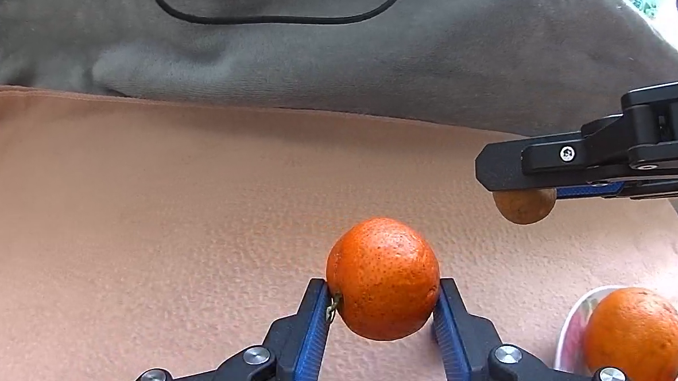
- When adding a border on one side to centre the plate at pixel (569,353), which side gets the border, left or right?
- right
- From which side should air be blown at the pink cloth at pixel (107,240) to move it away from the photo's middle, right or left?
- right
